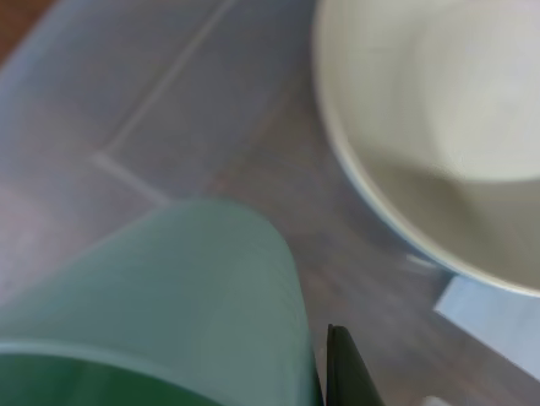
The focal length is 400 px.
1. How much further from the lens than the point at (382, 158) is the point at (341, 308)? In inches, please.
1.6 inches
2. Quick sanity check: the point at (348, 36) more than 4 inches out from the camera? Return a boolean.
true
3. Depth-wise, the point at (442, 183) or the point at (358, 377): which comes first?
the point at (358, 377)
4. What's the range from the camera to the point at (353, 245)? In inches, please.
8.8 inches
